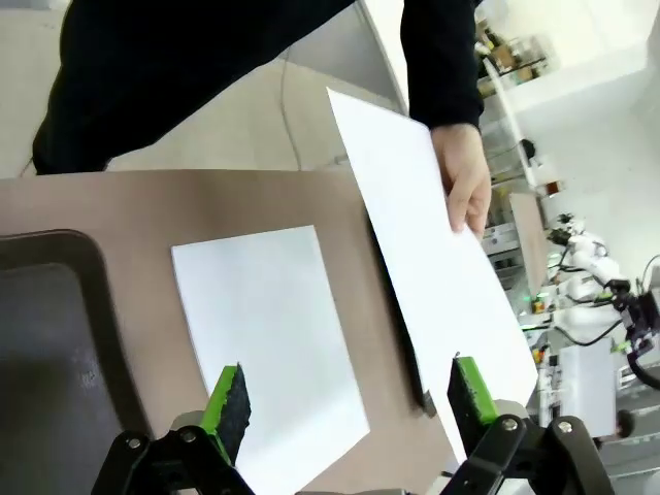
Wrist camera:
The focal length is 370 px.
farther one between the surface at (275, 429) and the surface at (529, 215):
the surface at (529, 215)
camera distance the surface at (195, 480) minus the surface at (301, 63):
-1998 millimeters
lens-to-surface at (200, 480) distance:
76 millimeters
